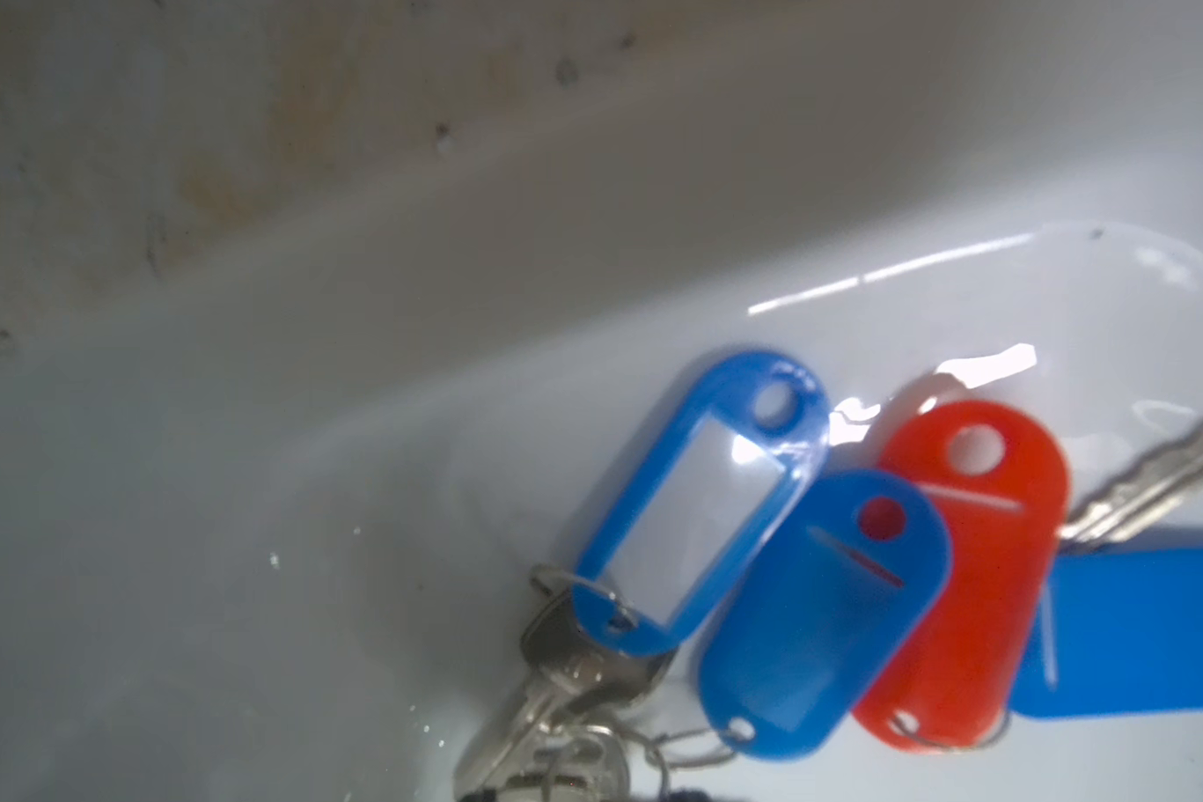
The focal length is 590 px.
To place the red tag seen at (932, 706) at the silver key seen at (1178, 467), the robot would have to move it horizontally to the right in the image.
In this photo, the way the blue tag seen at (844, 584) must go, left or right, to reach the silver key is right.
Sliding the red tag seen at (932, 706) over to the silver key would move it in the image in this vertical direction: up.
the on-screen vertical direction for getting the blue tag seen at (844, 584) to the red tag seen at (932, 706) is down
